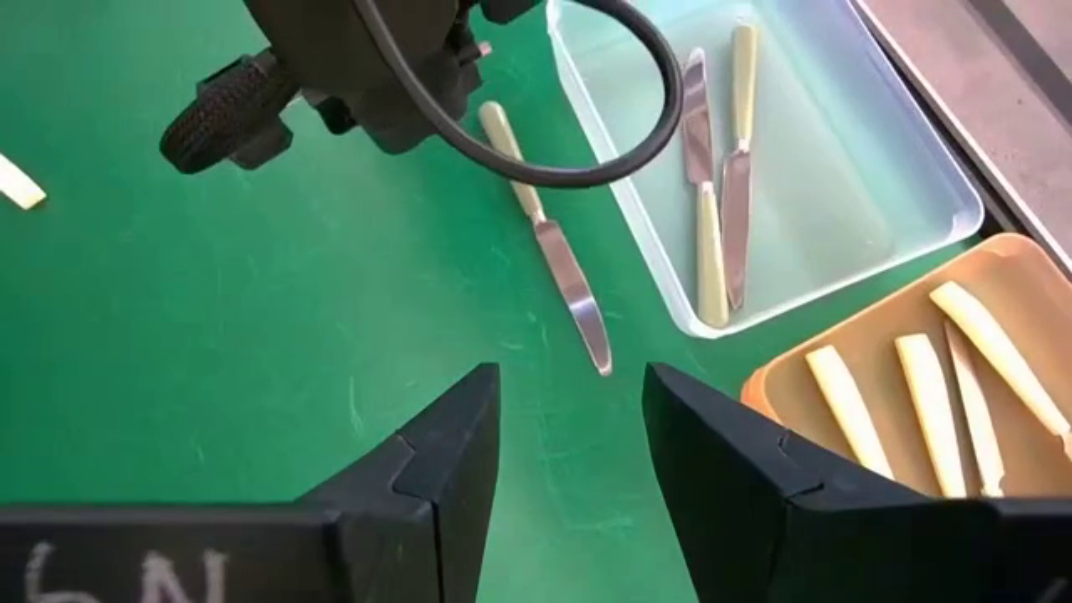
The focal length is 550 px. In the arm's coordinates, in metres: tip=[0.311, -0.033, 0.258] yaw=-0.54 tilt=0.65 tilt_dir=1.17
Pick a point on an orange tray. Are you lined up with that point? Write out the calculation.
Orange tray: pixel (900, 394)
Going straight down, the gripper lands at: (588, 439)
Offset right in the image ~ 0.203 m
Offset up in the image ~ 0.027 m
Image right, in the arm's axes = (cos(yaw), sin(yaw)) = (cos(-0.54), sin(-0.54)) = (0.858, -0.514)
Image up, in the arm's axes = (-sin(yaw), cos(yaw)) = (0.514, 0.858)
Move = offset right * image right + offset up * image up = 0.203 * (0.858, -0.514) + 0.027 * (0.514, 0.858) = (0.188, -0.081) m
Target = tip + move = (0.311, -0.033) + (0.188, -0.081) = (0.499, -0.114) m
Distance to move = sqrt(0.188**2 + (-0.081)**2) = 0.205 m
Lined up (within 0.02 m)? 0.205 >= 0.02, so no
